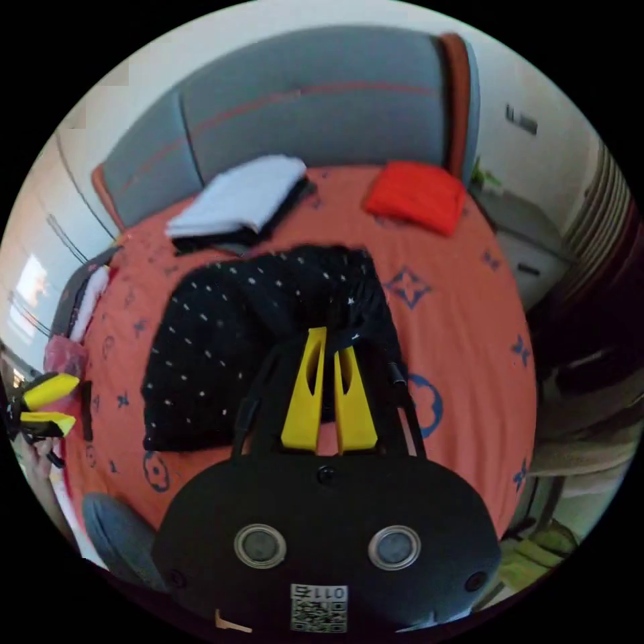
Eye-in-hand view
depth separation the spot at pixel <410, 310> to the spot at pixel <202, 206>	0.109 meters
depth separation the spot at pixel <469, 464> to the spot at pixel <480, 288>	0.095 meters
depth separation the spot at pixel <466, 403> to the spot at pixel <466, 313>	0.049 meters
the spot at pixel <381, 412> range from camera	0.068 meters
true distance the spot at pixel <410, 310> to the spot at pixel <480, 288>	0.133 meters
3D distance between the spot at pixel <469, 464> and the spot at pixel <466, 403>	0.067 meters
